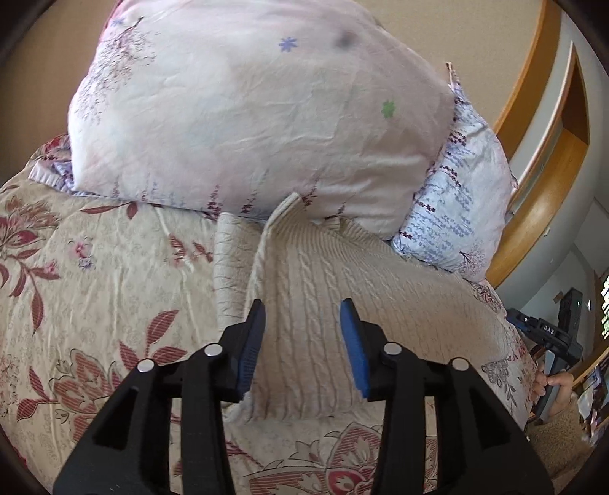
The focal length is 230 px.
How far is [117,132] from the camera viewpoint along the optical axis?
0.148 meters

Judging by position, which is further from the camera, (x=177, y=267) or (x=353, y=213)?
(x=353, y=213)

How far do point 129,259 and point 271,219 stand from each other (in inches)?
5.77

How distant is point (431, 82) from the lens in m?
0.234

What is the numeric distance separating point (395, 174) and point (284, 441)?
12.72 inches

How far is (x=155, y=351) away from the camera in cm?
12.8

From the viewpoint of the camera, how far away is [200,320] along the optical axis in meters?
0.163

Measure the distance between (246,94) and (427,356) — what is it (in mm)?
336

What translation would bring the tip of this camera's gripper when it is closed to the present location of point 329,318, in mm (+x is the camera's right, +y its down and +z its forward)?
(24, 30, 78)

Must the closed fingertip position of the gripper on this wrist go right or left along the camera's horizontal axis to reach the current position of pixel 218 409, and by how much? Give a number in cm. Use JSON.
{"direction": "left", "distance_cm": 2.5}

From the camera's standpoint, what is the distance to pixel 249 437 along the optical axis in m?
0.110

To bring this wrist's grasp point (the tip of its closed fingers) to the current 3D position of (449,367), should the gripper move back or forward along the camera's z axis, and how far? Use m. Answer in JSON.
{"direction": "back", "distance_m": 0.068}

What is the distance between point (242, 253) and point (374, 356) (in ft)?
0.510

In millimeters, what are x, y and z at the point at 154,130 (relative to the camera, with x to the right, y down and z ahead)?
(-134, -106, 159)

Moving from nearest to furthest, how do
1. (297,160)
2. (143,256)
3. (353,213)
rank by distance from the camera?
1. (143,256)
2. (297,160)
3. (353,213)

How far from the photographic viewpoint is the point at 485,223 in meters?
0.414

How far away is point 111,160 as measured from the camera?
161 millimetres

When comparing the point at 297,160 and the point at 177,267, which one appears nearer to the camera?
the point at 177,267

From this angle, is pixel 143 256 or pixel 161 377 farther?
pixel 143 256

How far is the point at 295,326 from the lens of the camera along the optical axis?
18.7cm

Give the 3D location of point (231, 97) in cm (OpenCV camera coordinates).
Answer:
(-6.2, -13.2, 16.6)

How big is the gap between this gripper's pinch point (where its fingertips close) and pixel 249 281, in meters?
0.074

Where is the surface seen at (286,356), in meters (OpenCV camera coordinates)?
(-0.012, 0.080, 0.161)

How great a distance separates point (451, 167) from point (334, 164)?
10.98 inches

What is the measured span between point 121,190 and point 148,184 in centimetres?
3.8

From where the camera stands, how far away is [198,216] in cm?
24.1

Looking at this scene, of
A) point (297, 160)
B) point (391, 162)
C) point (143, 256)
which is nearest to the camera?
point (143, 256)
